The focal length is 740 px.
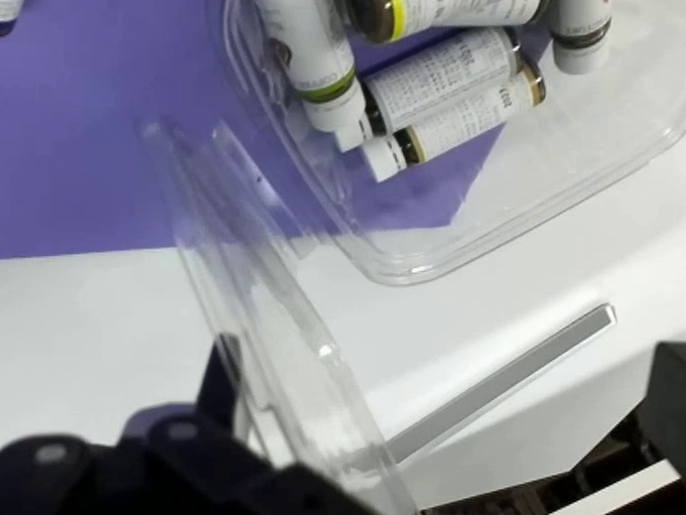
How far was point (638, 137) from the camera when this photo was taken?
40.0cm

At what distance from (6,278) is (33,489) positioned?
235 millimetres

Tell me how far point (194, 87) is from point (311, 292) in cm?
15.3

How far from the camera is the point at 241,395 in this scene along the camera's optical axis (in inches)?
5.10

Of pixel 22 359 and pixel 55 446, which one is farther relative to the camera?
pixel 22 359

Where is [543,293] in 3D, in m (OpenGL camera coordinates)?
(0.131, -0.024, -0.491)

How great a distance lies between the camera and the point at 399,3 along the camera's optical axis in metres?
0.218

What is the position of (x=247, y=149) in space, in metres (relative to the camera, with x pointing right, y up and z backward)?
(-0.039, 0.044, -0.304)

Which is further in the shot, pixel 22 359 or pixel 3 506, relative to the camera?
pixel 22 359

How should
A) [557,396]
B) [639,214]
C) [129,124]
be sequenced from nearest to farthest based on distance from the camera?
[129,124]
[639,214]
[557,396]

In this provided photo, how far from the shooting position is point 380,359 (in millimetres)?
478

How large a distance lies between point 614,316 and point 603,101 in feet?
0.676

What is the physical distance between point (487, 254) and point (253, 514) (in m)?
0.355

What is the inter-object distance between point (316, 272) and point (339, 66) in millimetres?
151

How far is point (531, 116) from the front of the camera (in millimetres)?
353

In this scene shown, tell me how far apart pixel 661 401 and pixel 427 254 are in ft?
0.829

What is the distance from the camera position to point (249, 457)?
10.7 centimetres

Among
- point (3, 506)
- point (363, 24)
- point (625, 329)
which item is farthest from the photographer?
point (625, 329)

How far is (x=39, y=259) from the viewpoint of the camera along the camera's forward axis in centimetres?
30.7

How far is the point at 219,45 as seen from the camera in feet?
0.861

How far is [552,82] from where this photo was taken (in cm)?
34.1

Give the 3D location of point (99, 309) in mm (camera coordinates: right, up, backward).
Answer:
(-115, -25, -343)

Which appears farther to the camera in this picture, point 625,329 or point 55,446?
point 625,329
